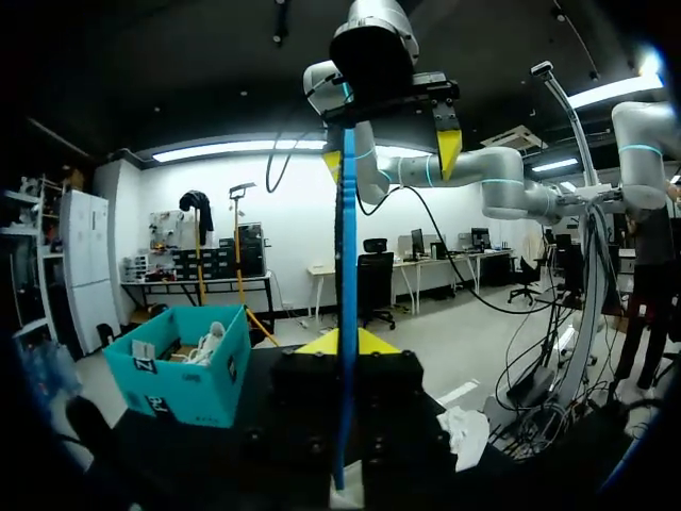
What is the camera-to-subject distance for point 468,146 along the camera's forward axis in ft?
12.300

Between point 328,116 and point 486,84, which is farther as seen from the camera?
point 486,84

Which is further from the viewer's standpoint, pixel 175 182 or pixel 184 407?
pixel 175 182

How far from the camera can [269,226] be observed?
3023mm

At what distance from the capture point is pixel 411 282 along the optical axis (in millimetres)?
3424

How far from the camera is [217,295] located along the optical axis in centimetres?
285.2

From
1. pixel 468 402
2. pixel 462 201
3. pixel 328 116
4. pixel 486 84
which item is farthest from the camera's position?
pixel 462 201

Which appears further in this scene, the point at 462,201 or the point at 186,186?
the point at 462,201

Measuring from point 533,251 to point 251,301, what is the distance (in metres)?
4.299

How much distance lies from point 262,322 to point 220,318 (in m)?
2.539

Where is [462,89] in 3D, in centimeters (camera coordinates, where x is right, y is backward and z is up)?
(184.7, -250.2, 253.7)

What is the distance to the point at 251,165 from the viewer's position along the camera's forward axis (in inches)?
116.01

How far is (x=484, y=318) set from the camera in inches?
92.60

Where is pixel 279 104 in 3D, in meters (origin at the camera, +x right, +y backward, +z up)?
(-0.993, -2.754, 2.191)

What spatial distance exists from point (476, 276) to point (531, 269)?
1.142m

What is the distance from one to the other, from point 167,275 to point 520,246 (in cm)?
624.0

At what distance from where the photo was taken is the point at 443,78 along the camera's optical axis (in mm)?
149

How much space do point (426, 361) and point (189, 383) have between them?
1881mm

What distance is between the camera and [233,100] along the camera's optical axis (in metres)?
2.491

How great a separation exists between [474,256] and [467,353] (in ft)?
7.108

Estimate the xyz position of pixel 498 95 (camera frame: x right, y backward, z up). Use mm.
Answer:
(2567, -2400, 2604)

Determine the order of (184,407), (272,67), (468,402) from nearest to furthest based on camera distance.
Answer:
(184,407)
(468,402)
(272,67)

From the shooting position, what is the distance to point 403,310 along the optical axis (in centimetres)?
315.5
